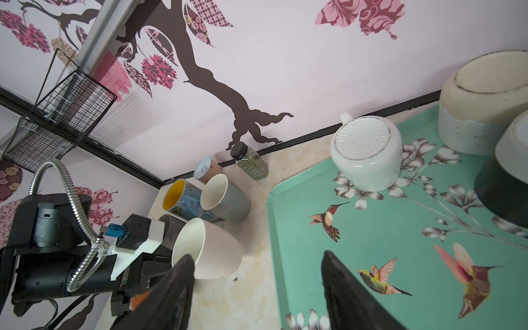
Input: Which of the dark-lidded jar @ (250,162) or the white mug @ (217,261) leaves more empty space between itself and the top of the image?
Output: the white mug
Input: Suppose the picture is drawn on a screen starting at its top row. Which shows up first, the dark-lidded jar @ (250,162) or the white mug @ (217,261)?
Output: the dark-lidded jar
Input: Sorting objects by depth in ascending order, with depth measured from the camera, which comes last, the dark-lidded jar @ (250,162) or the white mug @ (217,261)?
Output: the dark-lidded jar
